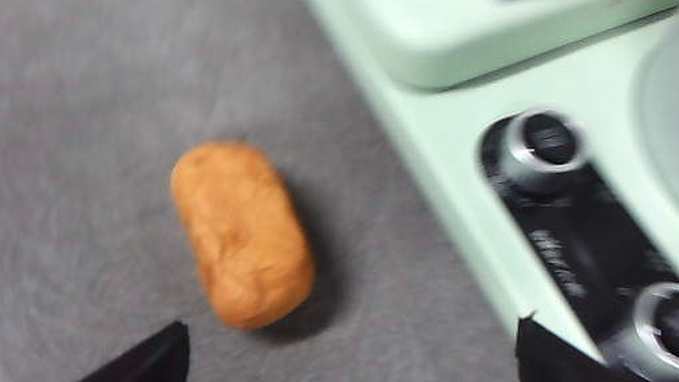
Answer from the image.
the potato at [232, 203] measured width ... 4.5 cm.
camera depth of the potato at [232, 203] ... 26.3 cm.
